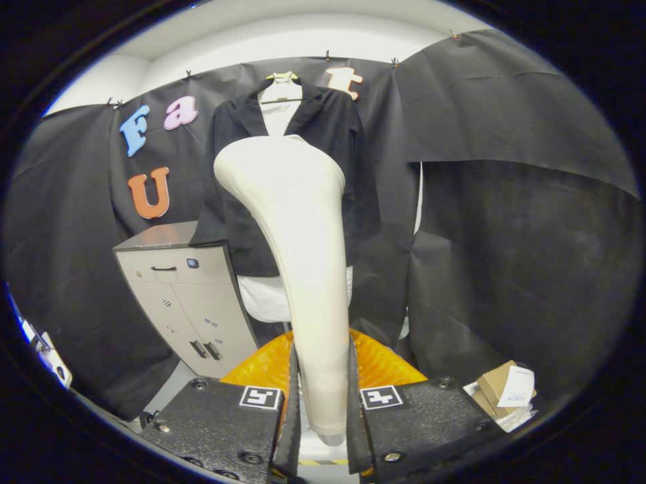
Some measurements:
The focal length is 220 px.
How much more remote from the camera is the grey cabinet seen at (189, 302) than the white shirt seen at (280, 111)? No need to be exact. Tell me briefly.

Depth difference is 148 mm.

So how far is point (402, 110) from the grey cabinet seen at (189, 302)? No need to be exact. Tell me briefly.

The distance is about 1356 mm.

Looking at this photo, what's the depth of point (225, 240)? No need to be exact. Tell me briefly.

It's about 565 mm away.

Which is nearer in depth, point (402, 110) or point (414, 361)? Tell me briefly.

point (402, 110)

Which one is farther, camera-wise: point (426, 303) or point (251, 104)? Tell me briefly.

Point (426, 303), it's more distant.

Given point (361, 220) and point (438, 344), return the one closer to the camera. Tell me briefly.

Looks like point (361, 220).

How far do you reckon point (225, 240) is from the white shirt seen at (280, 111)? No need to be exact. Tell me briefly.

Estimated: 449 mm.

